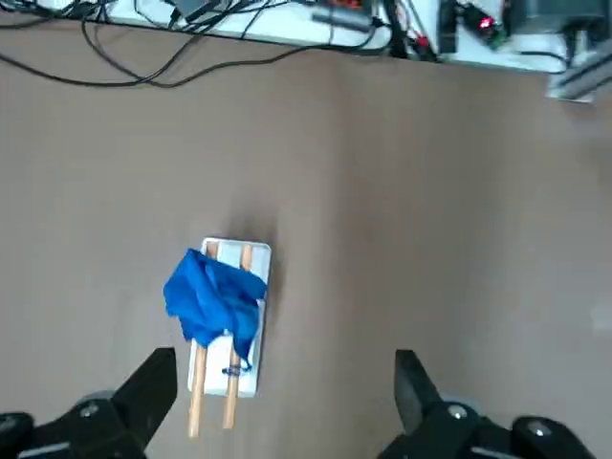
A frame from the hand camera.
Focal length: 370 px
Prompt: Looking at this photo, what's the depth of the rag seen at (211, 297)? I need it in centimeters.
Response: 41 cm

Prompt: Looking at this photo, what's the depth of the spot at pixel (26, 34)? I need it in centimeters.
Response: 56 cm

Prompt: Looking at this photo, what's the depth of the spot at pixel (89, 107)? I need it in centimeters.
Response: 57 cm

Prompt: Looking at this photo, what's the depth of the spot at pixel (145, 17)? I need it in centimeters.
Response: 57 cm

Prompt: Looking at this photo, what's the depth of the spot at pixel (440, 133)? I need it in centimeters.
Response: 60 cm

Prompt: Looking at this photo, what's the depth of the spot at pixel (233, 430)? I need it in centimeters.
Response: 58 cm

